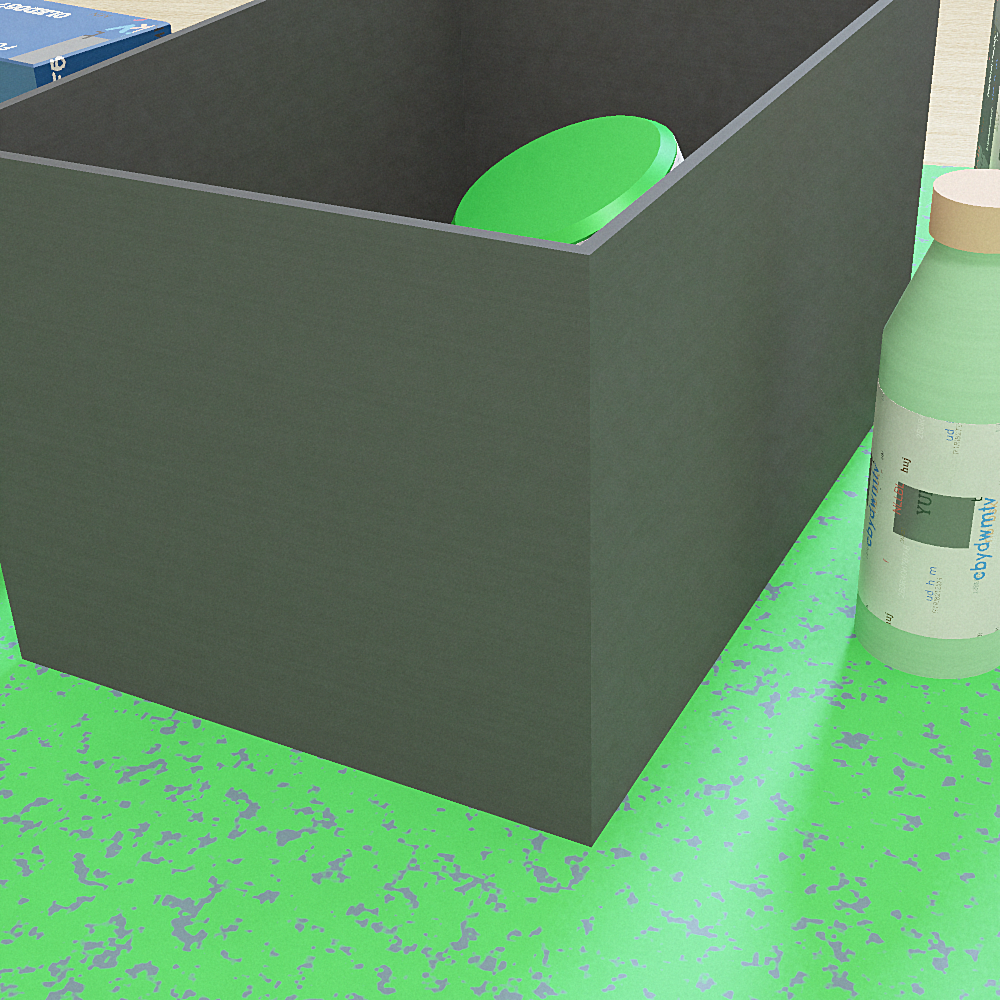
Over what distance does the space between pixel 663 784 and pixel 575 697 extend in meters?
0.060

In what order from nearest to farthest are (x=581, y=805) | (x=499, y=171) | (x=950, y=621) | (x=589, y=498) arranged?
(x=589, y=498)
(x=581, y=805)
(x=950, y=621)
(x=499, y=171)

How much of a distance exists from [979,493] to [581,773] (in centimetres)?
14.1

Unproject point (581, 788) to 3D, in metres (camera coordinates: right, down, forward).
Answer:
(0.021, 0.076, 0.426)

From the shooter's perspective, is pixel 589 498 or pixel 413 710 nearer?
pixel 589 498

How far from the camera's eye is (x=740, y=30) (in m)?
0.618

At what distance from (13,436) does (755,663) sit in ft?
0.764

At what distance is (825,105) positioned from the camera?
0.482m

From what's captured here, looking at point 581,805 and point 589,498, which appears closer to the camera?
point 589,498

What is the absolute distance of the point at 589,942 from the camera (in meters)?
0.406

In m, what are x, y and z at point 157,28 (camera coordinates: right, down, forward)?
(-0.116, -0.160, 0.551)

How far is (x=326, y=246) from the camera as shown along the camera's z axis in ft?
1.248

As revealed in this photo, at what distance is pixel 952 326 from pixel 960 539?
65 millimetres

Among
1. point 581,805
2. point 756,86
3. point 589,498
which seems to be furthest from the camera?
point 756,86

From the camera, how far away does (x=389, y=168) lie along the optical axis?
0.646m

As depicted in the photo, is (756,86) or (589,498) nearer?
(589,498)

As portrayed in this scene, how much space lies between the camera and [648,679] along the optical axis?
0.448 m

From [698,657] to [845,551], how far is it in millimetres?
96

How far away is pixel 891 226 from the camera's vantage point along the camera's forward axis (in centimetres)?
58.9

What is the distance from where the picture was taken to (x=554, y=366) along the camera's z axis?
366 mm

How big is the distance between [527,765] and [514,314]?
0.131m

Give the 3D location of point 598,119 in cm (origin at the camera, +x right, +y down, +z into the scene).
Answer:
(3.5, -13.6, 58.1)

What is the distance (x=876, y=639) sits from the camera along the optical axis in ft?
1.641
